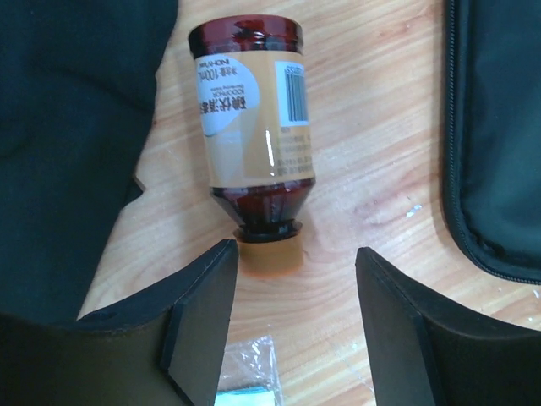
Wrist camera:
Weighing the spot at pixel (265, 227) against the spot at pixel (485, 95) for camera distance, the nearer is the spot at pixel (265, 227).
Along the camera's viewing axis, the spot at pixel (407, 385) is 7.6 cm out.
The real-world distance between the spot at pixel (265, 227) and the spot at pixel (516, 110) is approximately 13.0 cm.
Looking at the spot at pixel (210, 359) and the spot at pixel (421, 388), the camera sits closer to the spot at pixel (421, 388).
